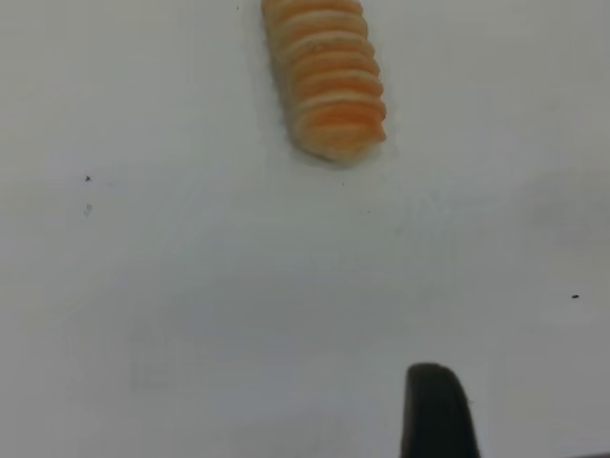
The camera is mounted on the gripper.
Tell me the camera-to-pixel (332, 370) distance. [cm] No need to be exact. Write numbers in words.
forty-four centimetres
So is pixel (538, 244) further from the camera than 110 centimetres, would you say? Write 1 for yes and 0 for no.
0
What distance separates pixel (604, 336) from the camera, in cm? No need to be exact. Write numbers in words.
forty-five centimetres
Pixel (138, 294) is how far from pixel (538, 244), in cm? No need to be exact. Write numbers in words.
twenty-four centimetres
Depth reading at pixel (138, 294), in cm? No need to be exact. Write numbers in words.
forty-six centimetres
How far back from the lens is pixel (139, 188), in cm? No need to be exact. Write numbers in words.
forty-nine centimetres
